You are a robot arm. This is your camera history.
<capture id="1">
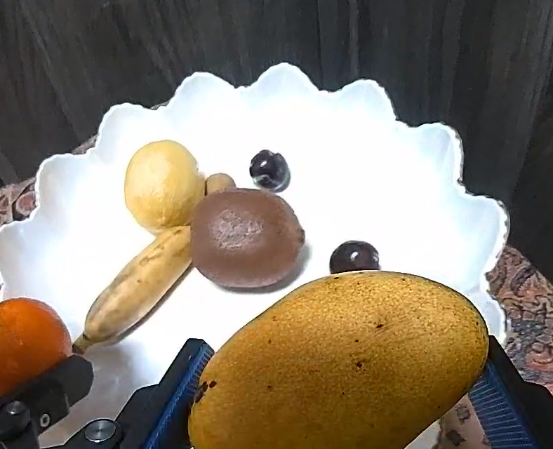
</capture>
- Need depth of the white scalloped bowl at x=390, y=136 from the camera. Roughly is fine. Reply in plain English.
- Approximately 255mm.
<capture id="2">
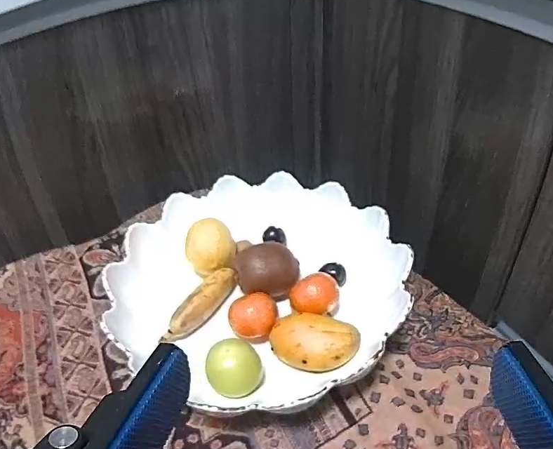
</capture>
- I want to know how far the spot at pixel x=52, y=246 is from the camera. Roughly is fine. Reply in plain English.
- The camera is 575mm from the spot at pixel x=52, y=246.
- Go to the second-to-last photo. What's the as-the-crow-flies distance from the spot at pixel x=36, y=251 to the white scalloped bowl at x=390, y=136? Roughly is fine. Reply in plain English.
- Estimated: 235mm.
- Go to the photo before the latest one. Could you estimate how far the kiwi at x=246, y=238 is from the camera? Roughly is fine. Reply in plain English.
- Looks like 227mm.
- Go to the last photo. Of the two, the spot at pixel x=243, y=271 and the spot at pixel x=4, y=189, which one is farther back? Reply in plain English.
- The farther one is the spot at pixel x=4, y=189.
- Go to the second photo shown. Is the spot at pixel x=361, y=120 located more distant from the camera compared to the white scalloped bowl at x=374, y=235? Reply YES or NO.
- YES
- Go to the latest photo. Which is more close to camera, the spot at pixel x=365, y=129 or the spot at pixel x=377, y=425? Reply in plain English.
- I'd say the spot at pixel x=377, y=425.
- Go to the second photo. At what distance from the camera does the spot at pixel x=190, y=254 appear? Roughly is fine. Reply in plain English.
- About 442mm.
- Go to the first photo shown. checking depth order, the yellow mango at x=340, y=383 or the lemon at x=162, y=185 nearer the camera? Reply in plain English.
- the yellow mango
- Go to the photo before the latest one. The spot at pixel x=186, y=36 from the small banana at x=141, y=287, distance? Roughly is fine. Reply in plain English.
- That's roughly 280mm.
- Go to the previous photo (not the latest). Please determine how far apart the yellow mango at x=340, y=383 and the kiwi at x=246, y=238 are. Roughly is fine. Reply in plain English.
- I get 148mm.
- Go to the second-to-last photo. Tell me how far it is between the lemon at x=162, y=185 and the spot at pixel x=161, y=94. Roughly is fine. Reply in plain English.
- Just about 221mm.
